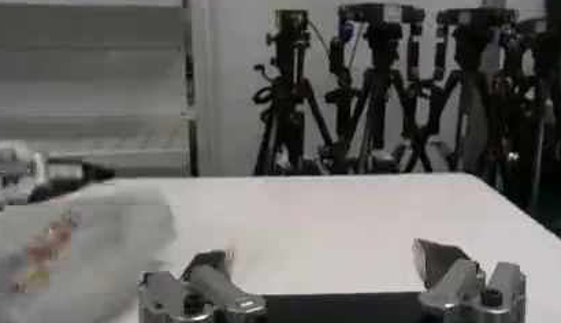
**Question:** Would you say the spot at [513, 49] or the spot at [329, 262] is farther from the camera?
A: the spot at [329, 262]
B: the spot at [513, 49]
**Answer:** B: the spot at [513, 49]

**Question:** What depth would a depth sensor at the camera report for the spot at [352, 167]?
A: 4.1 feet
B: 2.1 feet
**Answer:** A: 4.1 feet

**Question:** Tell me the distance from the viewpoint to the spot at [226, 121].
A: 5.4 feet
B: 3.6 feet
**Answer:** A: 5.4 feet

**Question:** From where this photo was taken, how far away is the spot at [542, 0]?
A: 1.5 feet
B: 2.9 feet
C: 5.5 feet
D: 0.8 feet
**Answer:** C: 5.5 feet

